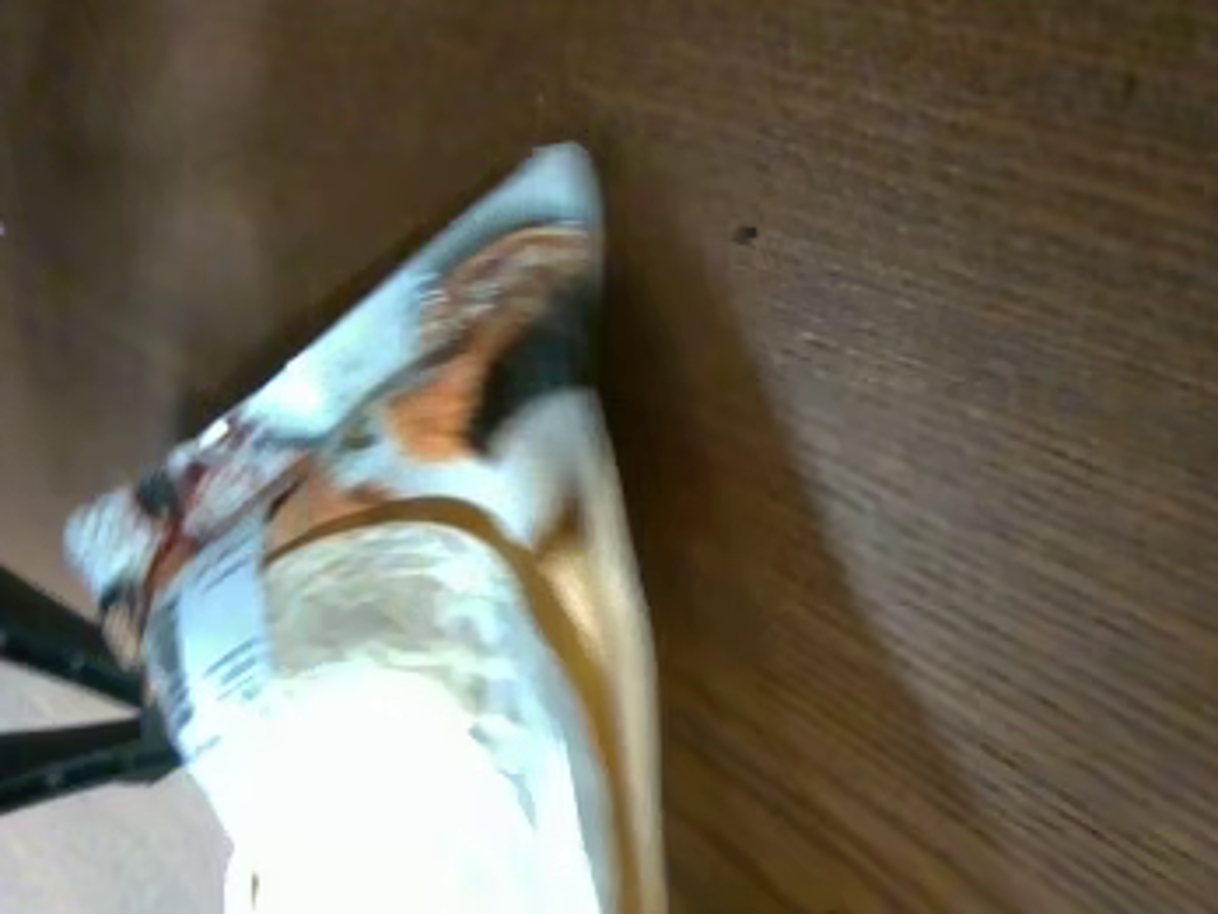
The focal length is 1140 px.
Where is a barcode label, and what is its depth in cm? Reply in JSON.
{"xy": [222, 667], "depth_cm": 20.3}
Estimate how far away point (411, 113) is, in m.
0.188
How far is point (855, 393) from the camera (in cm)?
13.5
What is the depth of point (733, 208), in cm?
14.5
